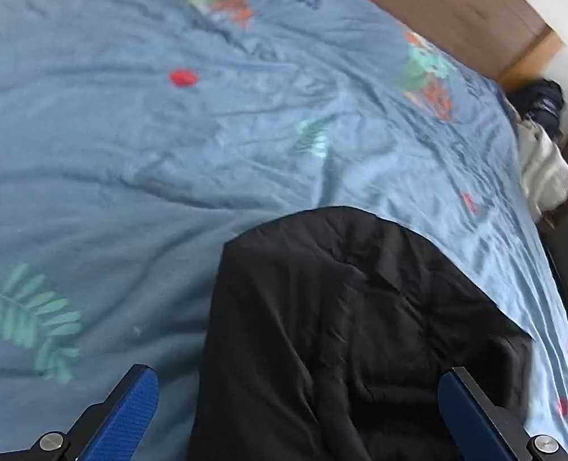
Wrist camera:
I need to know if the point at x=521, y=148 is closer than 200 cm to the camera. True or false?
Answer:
true
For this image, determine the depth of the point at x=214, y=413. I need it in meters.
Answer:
0.165
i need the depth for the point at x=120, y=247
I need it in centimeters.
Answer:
25.0
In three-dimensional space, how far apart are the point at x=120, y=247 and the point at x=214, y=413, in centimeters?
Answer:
14.9
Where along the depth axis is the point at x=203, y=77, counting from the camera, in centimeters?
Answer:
43.6
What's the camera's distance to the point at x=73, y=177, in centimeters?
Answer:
26.5
